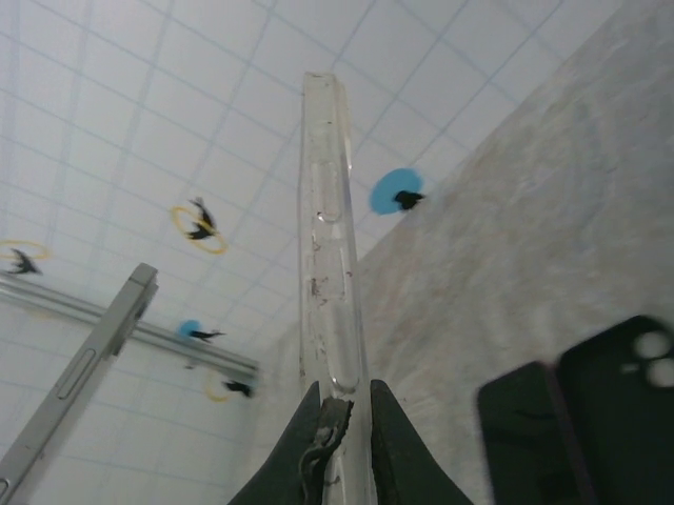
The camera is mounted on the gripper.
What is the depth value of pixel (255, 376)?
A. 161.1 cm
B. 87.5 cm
B
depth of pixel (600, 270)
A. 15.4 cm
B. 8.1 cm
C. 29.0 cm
C
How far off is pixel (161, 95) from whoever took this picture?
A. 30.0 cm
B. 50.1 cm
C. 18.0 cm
B
